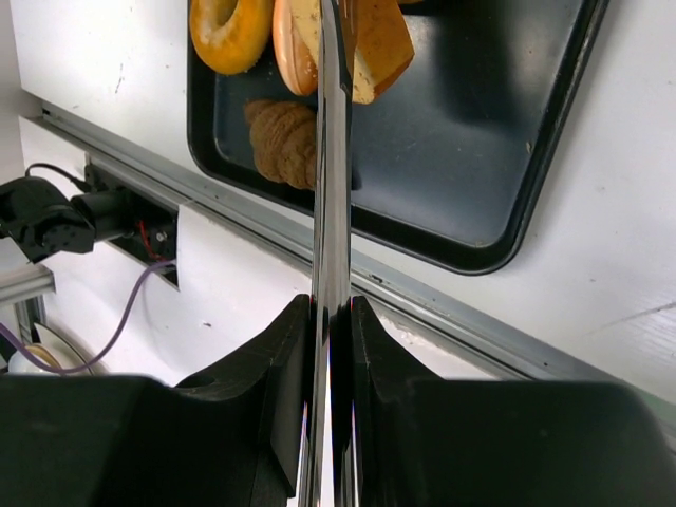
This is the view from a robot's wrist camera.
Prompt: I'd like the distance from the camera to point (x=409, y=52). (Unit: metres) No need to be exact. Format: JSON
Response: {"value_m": 0.19}

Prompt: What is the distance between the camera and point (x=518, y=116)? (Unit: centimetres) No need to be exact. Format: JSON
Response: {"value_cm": 28}

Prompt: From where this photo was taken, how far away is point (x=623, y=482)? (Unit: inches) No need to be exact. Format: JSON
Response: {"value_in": 1}

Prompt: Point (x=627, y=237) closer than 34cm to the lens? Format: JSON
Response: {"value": true}

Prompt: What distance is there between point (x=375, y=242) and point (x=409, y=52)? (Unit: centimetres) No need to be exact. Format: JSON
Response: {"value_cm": 18}

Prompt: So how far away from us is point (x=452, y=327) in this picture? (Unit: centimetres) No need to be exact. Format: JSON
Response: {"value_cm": 36}

